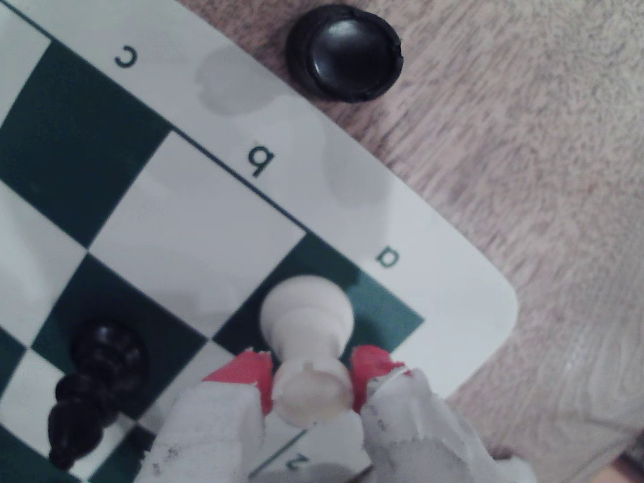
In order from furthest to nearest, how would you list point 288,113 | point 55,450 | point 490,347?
point 490,347 → point 288,113 → point 55,450

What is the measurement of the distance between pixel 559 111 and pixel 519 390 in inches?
3.11

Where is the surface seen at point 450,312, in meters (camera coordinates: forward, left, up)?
(0.131, -0.031, -0.017)

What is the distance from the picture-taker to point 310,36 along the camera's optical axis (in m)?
0.077

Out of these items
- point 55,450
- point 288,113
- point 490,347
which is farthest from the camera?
point 490,347

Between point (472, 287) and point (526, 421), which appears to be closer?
point (472, 287)

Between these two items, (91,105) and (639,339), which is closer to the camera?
(91,105)

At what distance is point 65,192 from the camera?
0.380ft

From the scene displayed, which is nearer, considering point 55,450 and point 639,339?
point 55,450

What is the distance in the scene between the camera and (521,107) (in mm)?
116

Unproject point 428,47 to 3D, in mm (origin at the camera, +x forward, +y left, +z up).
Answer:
(110, -23, 42)

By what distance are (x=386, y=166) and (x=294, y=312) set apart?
0.037 m

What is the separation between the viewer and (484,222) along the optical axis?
0.125m

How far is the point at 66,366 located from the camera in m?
0.133

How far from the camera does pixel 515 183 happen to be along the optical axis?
0.122 m

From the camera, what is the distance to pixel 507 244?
0.128 metres

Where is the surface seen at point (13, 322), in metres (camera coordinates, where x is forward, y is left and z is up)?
(0.127, 0.083, -0.022)

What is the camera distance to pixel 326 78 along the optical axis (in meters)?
0.080

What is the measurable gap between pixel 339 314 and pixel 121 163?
0.059 meters

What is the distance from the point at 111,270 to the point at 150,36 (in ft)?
0.183

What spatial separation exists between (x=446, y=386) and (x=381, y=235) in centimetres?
4.7

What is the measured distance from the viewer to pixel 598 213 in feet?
0.413

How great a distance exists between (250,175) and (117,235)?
0.034 metres
